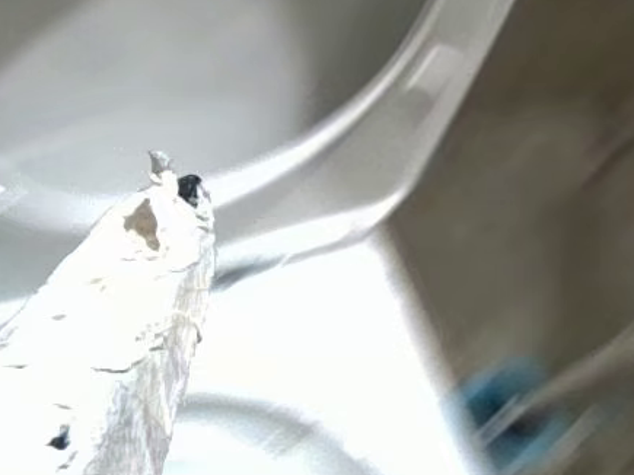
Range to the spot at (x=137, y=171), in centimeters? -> 51.1 centimeters
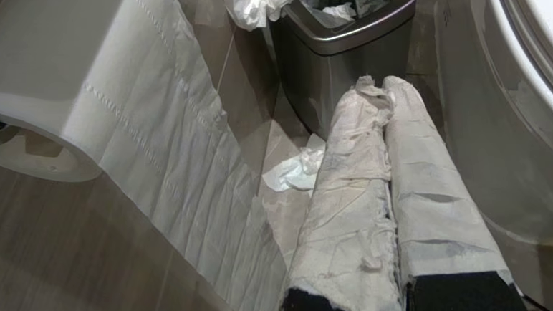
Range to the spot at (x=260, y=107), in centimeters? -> 81.7 centimeters
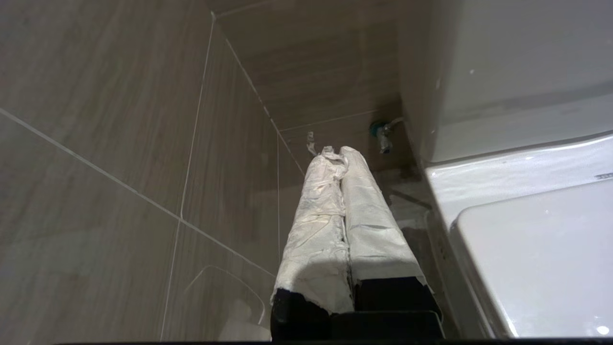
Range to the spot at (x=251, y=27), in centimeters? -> 52.0 centimeters
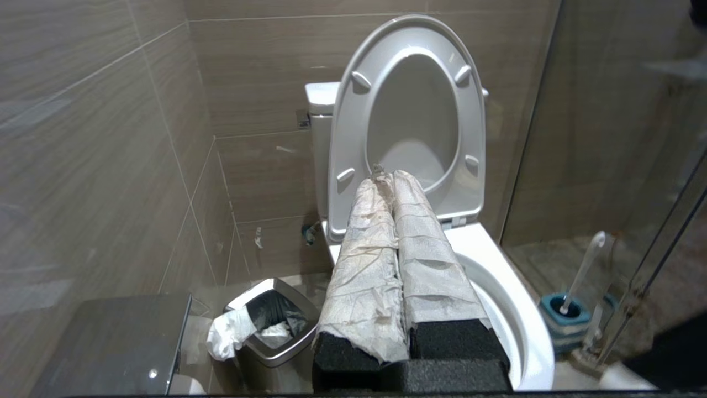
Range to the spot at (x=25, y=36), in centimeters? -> 31.3 centimeters
